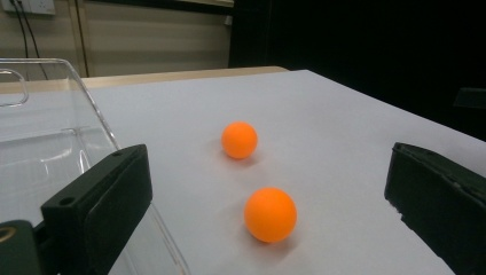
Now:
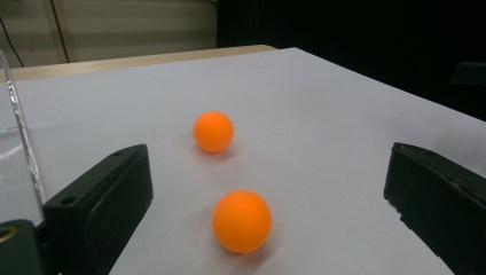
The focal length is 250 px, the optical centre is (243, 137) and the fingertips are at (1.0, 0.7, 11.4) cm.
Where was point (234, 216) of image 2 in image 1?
[265, 208]
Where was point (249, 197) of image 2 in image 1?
[277, 193]
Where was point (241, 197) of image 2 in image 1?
[270, 193]
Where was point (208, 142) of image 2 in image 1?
[235, 149]
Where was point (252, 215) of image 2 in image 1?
[281, 209]
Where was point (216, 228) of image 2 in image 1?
[247, 220]
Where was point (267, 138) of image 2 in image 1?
[286, 148]
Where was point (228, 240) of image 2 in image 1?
[258, 230]
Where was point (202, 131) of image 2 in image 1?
[230, 138]
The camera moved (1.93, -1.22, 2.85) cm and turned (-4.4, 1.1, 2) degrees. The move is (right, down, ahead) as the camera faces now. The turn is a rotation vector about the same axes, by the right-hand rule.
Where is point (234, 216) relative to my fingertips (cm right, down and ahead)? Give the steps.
In image 1: (265, 208)
Lens distortion: small
With the camera's turn undone = (265, 208) rotated by (4.4, -1.1, -2) degrees = (262, 187)
Shift in y = 187 − 216 = -29 px
Pixels from centre = 187 − 137 = 50 px
Depth = (focal length × move down − pixels from centre × move ahead) / shift = (250 × (-1.22) − 50 × 2.85) / (-29) = (-305 − 142.5) / (-29) = -447.5 / (-29) = 15.4 cm
Right of the camera = (x − centre x) × depth / focal length = (234 − 243) × 15.4 / 250 = -0.6 cm
Down from the camera = (y − centre y) × depth / focal length = (216 − 137) × 15.4 / 250 = 4.9 cm
From the fingertips = (right, down, depth) − fingertips = (-0.6, 4.9, 15.4) − (1.0, 0.7, 11.4) = (-1.6, 4.2, 4.0) cm
Between the fingers? no
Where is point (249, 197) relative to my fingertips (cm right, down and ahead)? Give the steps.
In image 1: (277, 193)
Lens distortion: small
With the camera's turn undone = (277, 193) rotated by (4.4, -1.1, -2) degrees = (273, 172)
Shift in y = 172 − 197 = -25 px
Pixels from centre = 172 − 137 = 35 px
Depth = (focal length × move down − pixels from centre × move ahead) / shift = (250 × (-1.22) − 35 × 2.85) / (-25) = (-305 − 99.75) / (-25) = -404.75 / (-25) = 16.2 cm
Right of the camera = (x − centre x) × depth / focal length = (249 − 243) × 16.2 / 250 = 0.4 cm
Down from the camera = (y − centre y) × depth / focal length = (197 − 137) × 16.2 / 250 = 3.9 cm
From the fingertips = (right, down, depth) − fingertips = (0.4, 3.9, 16.2) − (1.0, 0.7, 11.4) = (-0.6, 3.2, 4.8) cm
Between the fingers? no
